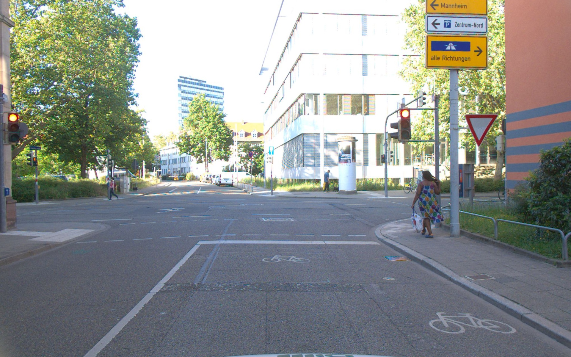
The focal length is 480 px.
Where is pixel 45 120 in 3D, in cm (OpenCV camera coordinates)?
(-1561, -335, 3056)

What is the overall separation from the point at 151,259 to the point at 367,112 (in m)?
41.1

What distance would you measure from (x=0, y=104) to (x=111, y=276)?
9.02 meters

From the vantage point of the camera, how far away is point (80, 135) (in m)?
44.4

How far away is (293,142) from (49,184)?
2572 cm

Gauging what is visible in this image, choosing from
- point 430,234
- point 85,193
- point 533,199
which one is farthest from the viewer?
point 85,193

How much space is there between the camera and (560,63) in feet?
47.8

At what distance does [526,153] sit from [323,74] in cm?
2866

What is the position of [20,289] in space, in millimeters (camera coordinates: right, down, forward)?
(-4083, 1637, 7261)

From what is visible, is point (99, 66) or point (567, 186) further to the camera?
point (99, 66)

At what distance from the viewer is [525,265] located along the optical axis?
25.7 feet

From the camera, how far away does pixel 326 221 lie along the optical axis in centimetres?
1592

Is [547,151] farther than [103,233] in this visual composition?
No

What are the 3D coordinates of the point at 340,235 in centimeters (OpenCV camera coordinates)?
(131, 149, 1252)

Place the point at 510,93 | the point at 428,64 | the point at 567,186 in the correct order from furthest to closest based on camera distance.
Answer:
the point at 510,93 > the point at 428,64 > the point at 567,186

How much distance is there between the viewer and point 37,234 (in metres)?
13.6

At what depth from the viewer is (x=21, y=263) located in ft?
30.9

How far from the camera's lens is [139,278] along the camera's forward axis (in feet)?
24.5

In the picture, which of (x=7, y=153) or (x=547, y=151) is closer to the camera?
(x=547, y=151)

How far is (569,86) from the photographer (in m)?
14.2

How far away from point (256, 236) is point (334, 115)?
36245mm

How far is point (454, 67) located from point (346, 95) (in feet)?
121

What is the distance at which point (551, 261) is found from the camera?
7.90 meters
